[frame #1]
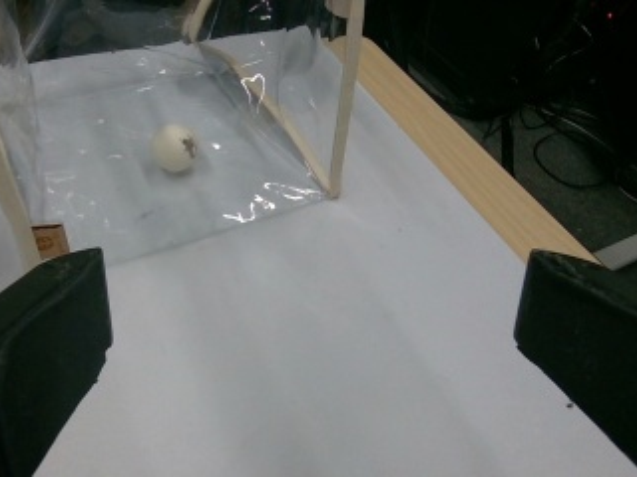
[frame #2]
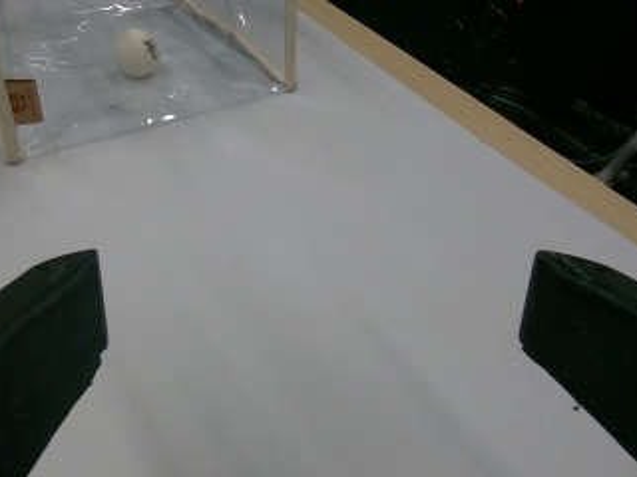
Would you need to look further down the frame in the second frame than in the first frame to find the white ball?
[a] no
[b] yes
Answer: [a] no
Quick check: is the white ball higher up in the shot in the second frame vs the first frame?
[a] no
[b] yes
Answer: [b] yes
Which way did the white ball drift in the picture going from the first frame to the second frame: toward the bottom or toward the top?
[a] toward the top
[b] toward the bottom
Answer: [a] toward the top
